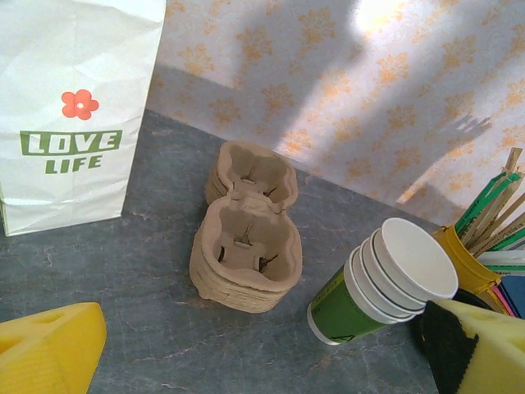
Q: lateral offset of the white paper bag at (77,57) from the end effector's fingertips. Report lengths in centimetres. From here, 12.8 cm left.
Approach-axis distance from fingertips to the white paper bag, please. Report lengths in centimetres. 16.7 cm or so.
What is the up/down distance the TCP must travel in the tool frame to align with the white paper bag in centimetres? Target offset 6.3 cm up.
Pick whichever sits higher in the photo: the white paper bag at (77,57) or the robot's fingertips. The white paper bag at (77,57) is higher in the photo.
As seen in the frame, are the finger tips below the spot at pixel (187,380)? No.
